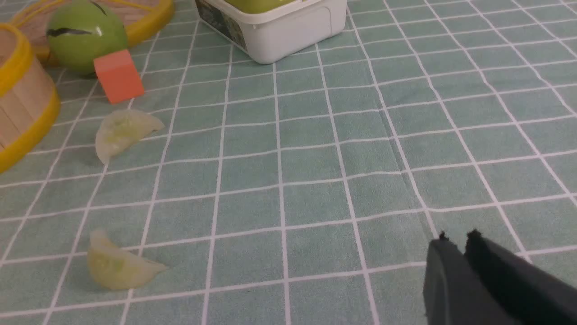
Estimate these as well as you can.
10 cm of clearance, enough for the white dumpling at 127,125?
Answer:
yes
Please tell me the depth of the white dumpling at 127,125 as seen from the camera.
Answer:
0.357 m
